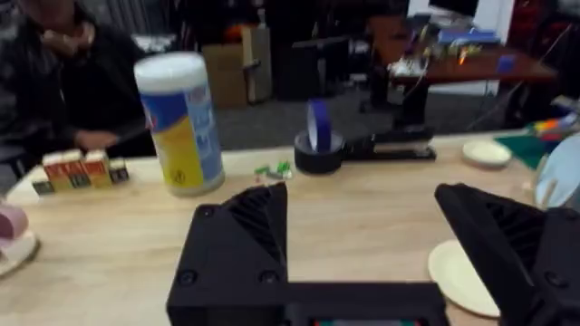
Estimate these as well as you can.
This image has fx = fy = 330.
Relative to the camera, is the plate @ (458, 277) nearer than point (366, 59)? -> Yes.
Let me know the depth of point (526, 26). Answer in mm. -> 3088 millimeters.
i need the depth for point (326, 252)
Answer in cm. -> 46.5 centimeters.
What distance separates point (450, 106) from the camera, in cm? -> 296.5 centimeters.
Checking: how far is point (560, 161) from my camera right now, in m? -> 0.496 meters.
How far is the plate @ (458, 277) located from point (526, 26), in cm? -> 365.3 centimeters.
